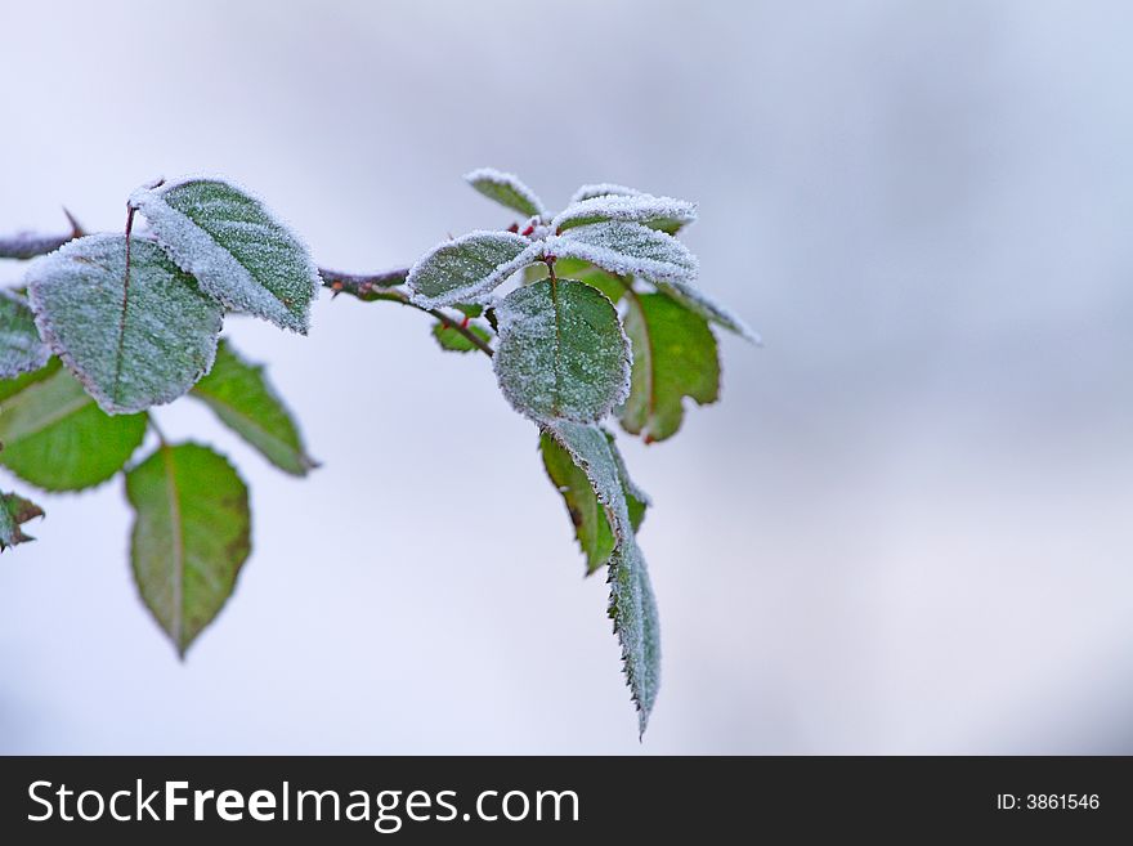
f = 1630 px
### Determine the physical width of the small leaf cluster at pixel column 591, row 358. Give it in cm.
Around 4.3 cm across.

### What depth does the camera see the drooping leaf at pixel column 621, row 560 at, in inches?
Depth: 9.4 in.

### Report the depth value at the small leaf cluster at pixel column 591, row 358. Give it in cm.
Close to 22.4 cm.

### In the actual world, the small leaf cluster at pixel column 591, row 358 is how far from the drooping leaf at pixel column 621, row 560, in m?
About 0.033 m apart.

